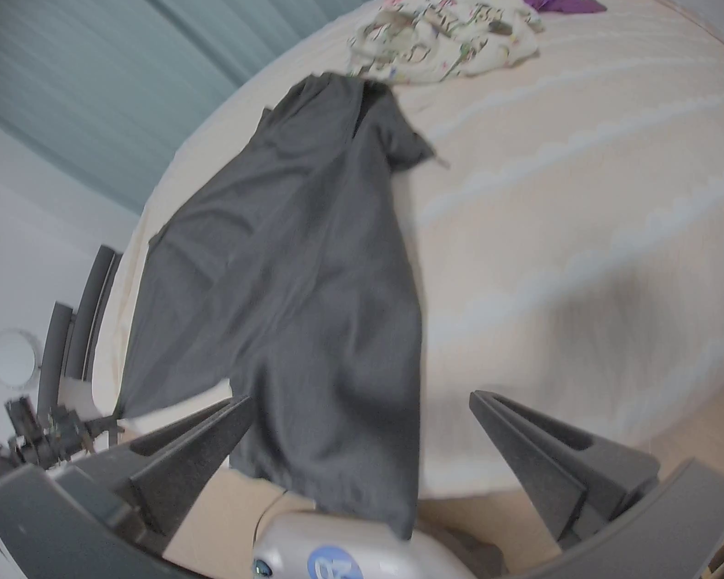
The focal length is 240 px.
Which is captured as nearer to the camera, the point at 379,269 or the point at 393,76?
the point at 379,269

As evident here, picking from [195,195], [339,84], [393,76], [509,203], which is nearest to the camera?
[509,203]

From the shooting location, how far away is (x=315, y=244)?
0.577ft

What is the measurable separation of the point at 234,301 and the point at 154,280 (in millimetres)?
312

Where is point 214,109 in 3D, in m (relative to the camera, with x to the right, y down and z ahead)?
(-0.976, -1.188, 1.160)

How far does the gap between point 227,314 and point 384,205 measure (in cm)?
16.7

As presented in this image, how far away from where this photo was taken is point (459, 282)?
0.12 metres

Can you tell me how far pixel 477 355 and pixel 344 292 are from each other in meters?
0.08

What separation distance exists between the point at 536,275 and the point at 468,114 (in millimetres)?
148

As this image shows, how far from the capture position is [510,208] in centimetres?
12.1

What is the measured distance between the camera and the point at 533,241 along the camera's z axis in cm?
11.0

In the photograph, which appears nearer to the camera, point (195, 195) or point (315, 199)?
point (315, 199)

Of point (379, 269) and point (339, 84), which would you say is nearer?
point (379, 269)

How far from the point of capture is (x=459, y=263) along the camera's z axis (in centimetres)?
12.7

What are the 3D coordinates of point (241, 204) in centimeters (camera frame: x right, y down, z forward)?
(-15.2, -10.7, 26.8)

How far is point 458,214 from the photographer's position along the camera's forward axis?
13.7 cm

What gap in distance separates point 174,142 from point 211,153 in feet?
4.88

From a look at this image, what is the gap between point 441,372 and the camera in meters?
0.11

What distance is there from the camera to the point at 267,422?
14.3 cm

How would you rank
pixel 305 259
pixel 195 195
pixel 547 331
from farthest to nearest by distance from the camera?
pixel 195 195
pixel 305 259
pixel 547 331

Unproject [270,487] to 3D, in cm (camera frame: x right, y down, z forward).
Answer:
(-6.4, 14.1, 13.3)

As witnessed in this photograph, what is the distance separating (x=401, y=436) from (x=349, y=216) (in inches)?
5.32

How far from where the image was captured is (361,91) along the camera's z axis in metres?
0.20
